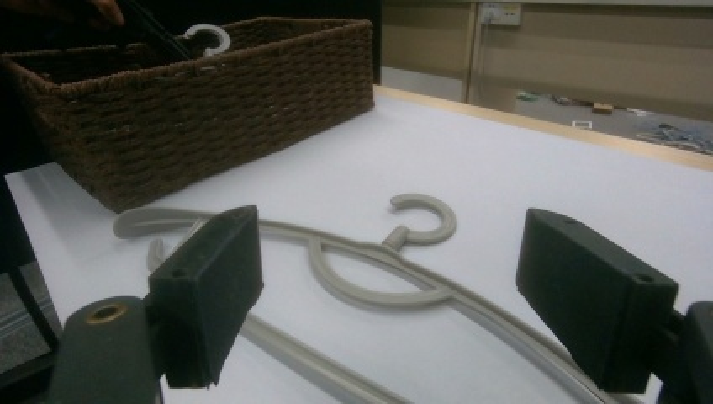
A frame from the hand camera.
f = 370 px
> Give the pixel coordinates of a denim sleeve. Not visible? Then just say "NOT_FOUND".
NOT_FOUND
